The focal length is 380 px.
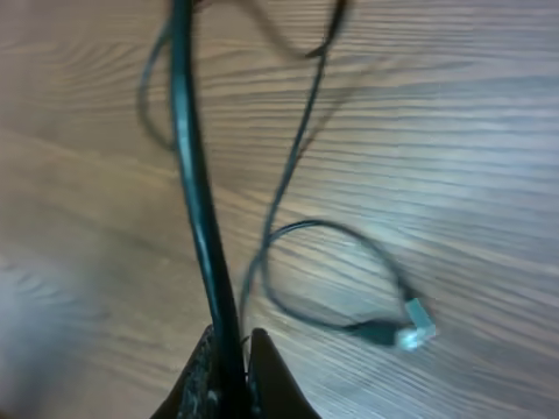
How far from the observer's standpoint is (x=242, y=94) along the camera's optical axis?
330mm

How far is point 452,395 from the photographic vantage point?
258 mm

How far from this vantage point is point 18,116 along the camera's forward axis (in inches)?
18.26

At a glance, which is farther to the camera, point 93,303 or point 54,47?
point 54,47

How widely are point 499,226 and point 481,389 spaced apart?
0.10 metres

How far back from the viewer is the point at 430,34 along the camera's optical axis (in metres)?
0.27

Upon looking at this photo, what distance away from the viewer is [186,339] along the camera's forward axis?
0.34 m

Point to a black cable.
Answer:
(191, 151)

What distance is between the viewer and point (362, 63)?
0.29 m

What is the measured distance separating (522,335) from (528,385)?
0.097 feet

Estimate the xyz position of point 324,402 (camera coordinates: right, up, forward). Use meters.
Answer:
(0.033, -0.147, 0.290)

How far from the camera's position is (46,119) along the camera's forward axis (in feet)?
1.44

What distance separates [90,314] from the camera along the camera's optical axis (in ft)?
1.29

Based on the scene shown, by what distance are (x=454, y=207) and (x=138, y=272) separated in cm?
28.7

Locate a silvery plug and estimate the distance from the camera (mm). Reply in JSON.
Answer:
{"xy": [412, 332], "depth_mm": 268}

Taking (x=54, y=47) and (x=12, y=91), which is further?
(x=12, y=91)

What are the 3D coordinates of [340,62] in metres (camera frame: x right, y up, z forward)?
(0.047, 0.114, 0.297)

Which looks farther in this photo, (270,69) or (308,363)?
(270,69)

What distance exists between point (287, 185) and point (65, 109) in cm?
30.1
